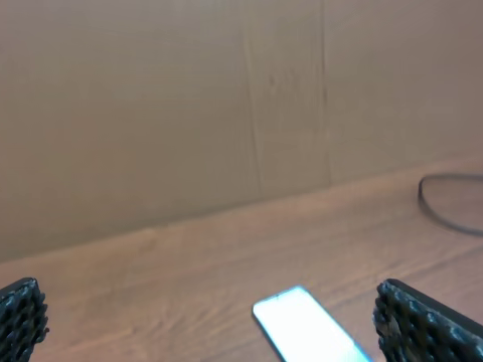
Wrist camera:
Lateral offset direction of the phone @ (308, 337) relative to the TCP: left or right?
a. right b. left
a. right
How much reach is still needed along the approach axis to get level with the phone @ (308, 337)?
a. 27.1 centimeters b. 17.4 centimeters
b. 17.4 centimeters
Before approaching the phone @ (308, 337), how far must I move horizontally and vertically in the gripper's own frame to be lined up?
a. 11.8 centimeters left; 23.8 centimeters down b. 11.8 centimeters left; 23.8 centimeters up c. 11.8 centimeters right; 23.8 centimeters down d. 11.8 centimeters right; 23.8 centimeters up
c. 11.8 centimeters right; 23.8 centimeters down
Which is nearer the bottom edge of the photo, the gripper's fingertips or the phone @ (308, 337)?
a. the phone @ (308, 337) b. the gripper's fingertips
a. the phone @ (308, 337)
